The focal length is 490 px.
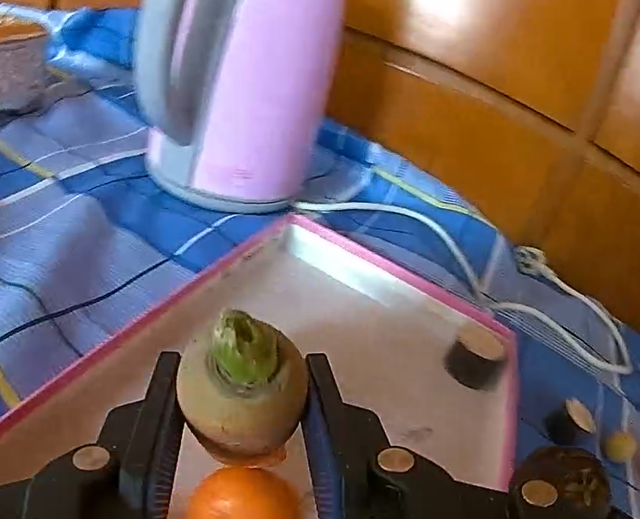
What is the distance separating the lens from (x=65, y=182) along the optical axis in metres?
0.336

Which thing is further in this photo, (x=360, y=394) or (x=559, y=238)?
(x=559, y=238)

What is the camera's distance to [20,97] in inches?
15.83

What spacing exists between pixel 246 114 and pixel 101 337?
7.80 inches

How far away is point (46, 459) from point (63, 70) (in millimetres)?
544

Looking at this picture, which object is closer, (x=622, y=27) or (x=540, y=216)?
(x=622, y=27)

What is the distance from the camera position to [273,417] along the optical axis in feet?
0.315

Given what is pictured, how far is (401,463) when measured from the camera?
79mm

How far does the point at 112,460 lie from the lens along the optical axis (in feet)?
0.235

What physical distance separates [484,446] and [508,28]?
1.367 feet

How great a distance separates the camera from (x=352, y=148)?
20.99 inches

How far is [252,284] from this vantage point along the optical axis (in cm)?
30.9

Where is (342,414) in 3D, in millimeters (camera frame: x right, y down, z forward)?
(5, 31, 95)

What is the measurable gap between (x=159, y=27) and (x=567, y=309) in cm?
44.5

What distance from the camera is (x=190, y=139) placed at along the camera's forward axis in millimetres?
346

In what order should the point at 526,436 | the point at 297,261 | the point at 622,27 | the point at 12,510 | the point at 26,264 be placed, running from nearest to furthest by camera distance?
the point at 12,510
the point at 26,264
the point at 526,436
the point at 297,261
the point at 622,27

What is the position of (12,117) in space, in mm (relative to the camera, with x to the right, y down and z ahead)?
(-307, -145, 403)
